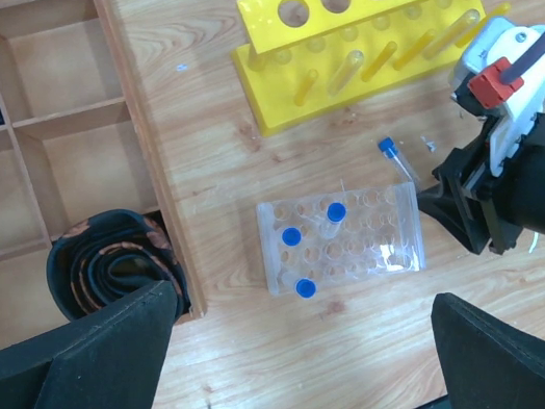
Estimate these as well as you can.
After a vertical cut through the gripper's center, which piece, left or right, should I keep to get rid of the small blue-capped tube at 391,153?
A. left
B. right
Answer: A. left
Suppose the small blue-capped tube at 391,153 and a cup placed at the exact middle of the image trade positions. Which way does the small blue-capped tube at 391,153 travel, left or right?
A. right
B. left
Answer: B. left
